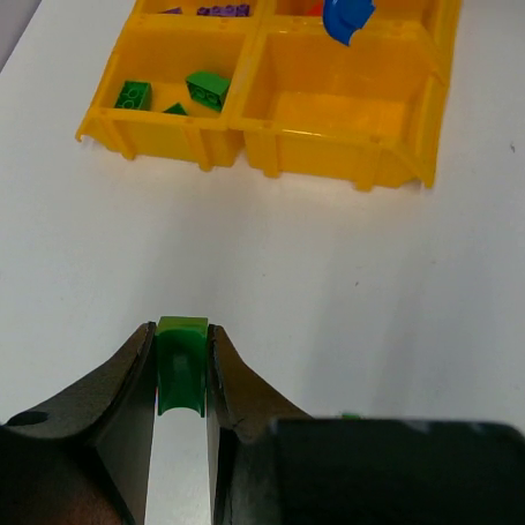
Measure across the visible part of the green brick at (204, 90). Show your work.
True size ~ 3.7 cm
Edge pixels: (200, 104), (211, 71)
Size in pixels = sqrt((211 - 200)**2 + (104 - 71)**2) = 35 px
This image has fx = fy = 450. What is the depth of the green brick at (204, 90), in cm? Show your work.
Distance = focal length * true size / size in pixels = 450 * 3.7 / 35 = 47.6 cm
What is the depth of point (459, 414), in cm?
34.8
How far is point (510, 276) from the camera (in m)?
0.374
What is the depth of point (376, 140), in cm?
35.7
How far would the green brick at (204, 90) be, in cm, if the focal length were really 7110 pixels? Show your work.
Distance = focal length * true size / size in pixels = 7110 * 3.7 / 35 = 751.6 cm
